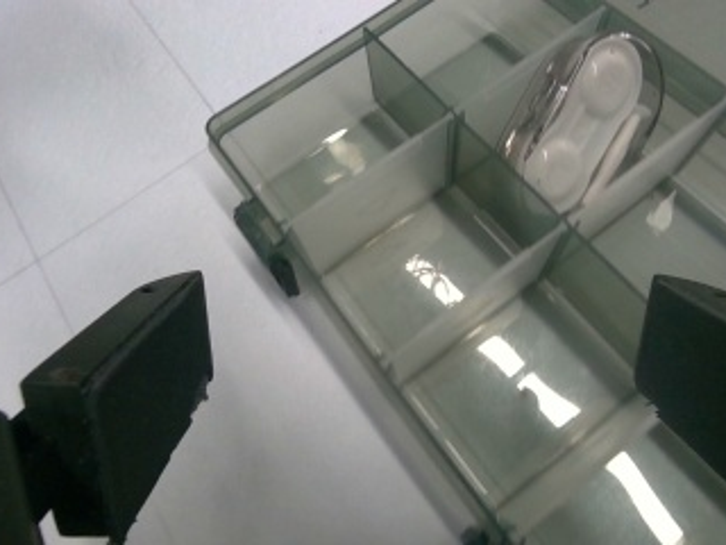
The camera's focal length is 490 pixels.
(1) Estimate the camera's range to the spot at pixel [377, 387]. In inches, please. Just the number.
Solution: 6
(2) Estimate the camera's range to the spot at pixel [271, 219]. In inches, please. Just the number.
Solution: 6
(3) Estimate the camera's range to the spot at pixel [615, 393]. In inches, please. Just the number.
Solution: 6
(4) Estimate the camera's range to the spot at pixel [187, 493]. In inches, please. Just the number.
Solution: 6
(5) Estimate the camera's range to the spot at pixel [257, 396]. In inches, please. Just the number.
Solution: 7
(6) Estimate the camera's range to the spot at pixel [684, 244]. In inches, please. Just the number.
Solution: 7
